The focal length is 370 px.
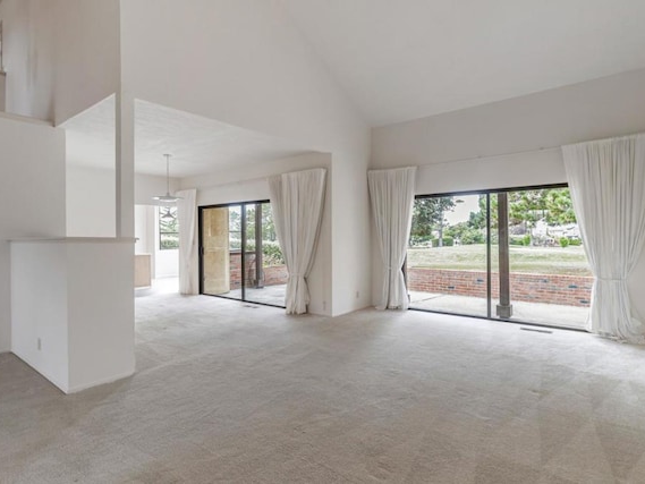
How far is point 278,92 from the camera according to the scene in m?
4.89

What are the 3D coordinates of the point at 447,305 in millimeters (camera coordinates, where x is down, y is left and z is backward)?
(1012, -1987, -5895)

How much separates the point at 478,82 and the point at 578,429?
429cm

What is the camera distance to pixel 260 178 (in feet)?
22.4

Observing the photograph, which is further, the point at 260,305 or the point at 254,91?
the point at 260,305

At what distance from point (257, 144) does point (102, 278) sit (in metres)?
2.83

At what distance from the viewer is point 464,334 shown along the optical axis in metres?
4.66

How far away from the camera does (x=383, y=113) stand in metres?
6.06

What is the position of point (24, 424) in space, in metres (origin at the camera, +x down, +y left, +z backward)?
(1.25, 2.04, -2.59)

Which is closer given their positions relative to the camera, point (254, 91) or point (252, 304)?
point (254, 91)

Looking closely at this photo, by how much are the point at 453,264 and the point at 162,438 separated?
461cm

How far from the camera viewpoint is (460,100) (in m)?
5.35

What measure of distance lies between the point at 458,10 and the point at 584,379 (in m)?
4.04

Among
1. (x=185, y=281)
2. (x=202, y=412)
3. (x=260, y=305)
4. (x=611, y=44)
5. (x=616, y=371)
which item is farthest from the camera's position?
(x=185, y=281)

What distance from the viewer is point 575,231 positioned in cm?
481

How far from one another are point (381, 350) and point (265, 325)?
186 cm

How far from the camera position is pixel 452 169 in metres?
5.58

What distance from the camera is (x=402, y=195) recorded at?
5.94m

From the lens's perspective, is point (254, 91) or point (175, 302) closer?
point (254, 91)

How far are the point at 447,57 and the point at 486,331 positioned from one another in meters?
3.60

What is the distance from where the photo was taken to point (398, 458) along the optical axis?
213 cm

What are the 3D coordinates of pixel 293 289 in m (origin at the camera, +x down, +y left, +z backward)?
(0.78, 0.48, -6.14)

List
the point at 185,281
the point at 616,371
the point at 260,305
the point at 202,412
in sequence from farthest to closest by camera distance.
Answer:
the point at 185,281
the point at 260,305
the point at 616,371
the point at 202,412
